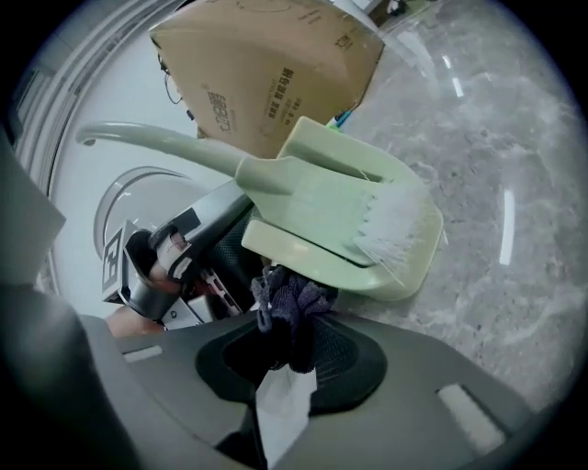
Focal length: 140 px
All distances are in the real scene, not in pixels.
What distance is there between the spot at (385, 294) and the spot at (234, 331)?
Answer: about 89 mm
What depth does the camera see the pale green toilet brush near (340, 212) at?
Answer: about 80 mm
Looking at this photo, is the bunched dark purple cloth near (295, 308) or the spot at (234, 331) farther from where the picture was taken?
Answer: the bunched dark purple cloth near (295, 308)
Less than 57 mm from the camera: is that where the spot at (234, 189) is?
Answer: no
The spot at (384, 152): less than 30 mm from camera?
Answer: no
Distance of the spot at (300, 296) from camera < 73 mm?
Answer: no
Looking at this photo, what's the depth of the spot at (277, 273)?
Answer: about 98 mm
